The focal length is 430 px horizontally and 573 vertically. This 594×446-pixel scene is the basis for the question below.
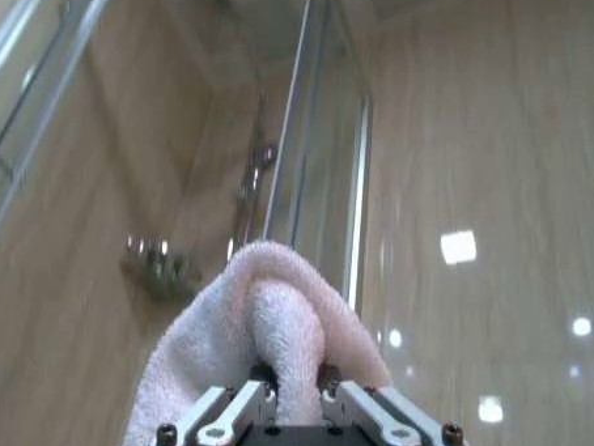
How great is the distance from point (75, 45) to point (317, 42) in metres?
0.694

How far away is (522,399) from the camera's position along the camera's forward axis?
1004 millimetres

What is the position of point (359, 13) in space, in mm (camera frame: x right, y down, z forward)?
(247, -627, 1724)

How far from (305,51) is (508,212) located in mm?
669

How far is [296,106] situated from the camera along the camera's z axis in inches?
44.67

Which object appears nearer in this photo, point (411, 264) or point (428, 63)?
point (411, 264)

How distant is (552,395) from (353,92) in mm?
934

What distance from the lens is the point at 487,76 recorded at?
144.4 centimetres

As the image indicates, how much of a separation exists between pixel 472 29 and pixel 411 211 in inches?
22.90

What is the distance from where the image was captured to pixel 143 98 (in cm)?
173.1

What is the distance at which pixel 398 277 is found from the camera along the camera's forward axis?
4.242 ft

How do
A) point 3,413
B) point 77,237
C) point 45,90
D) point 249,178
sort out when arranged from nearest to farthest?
point 45,90 < point 3,413 < point 77,237 < point 249,178

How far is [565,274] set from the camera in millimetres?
1092

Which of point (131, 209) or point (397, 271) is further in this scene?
point (131, 209)

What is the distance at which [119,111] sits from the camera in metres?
1.624

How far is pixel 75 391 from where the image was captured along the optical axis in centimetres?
134.3

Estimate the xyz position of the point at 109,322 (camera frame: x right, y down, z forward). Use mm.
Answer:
(-678, 269, 1489)

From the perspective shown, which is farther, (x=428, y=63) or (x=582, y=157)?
(x=428, y=63)

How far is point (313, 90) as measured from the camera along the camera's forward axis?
4.098 feet

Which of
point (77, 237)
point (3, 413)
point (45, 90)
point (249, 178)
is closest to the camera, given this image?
point (45, 90)

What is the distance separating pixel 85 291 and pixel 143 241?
29.2cm

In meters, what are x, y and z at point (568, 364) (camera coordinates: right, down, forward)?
(0.623, 0.244, 0.999)

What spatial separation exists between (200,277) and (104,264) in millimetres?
355
